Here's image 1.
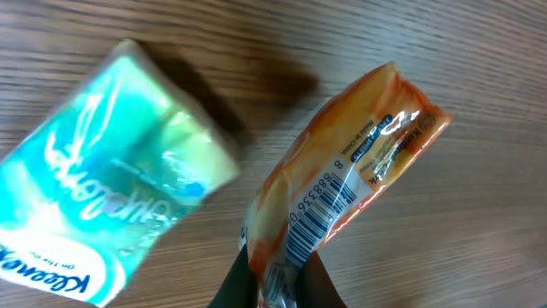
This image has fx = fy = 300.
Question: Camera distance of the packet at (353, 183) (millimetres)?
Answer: 72mm

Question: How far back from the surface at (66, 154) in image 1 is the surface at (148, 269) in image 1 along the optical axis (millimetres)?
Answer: 72mm

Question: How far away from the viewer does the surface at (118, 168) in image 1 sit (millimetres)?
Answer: 82mm

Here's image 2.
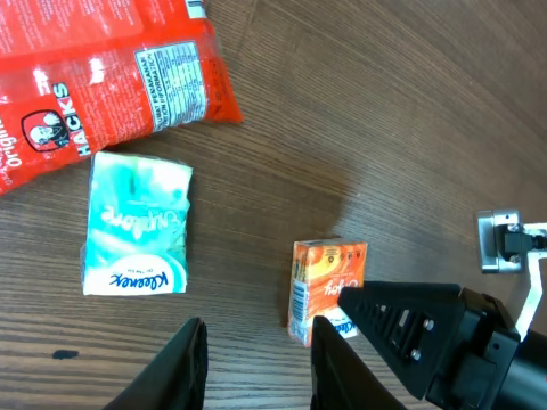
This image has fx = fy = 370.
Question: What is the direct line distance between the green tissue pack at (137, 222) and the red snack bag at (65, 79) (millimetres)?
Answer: 73mm

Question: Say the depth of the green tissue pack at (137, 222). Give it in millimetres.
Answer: 186mm

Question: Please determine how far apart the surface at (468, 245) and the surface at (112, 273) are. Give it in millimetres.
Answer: 359mm

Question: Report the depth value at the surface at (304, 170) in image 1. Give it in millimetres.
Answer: 76mm

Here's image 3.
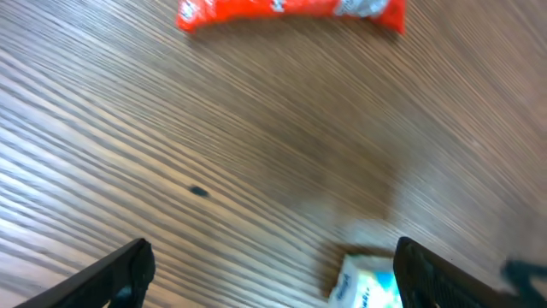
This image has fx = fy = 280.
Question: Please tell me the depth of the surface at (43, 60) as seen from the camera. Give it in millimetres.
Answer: 143mm

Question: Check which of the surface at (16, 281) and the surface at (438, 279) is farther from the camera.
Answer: the surface at (16, 281)

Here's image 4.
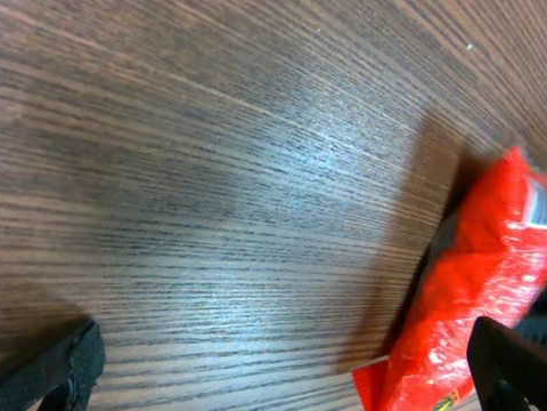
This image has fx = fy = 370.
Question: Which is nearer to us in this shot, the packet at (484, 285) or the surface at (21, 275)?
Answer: the surface at (21, 275)

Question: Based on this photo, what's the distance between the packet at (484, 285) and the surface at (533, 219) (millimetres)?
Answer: 36mm

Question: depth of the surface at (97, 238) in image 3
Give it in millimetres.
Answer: 170mm

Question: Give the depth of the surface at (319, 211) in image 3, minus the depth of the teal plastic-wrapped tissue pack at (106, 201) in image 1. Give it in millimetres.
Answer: 126mm

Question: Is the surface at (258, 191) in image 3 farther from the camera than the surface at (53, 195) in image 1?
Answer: yes

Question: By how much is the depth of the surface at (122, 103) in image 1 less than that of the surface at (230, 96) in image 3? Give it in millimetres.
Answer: 97mm

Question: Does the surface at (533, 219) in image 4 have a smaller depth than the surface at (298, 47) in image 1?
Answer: no

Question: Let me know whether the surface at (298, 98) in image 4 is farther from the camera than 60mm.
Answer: yes

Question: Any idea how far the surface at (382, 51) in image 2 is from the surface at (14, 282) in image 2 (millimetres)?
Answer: 296mm

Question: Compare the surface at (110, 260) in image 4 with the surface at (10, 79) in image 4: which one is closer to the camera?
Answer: the surface at (10, 79) in image 4

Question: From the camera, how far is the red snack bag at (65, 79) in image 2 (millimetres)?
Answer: 157mm

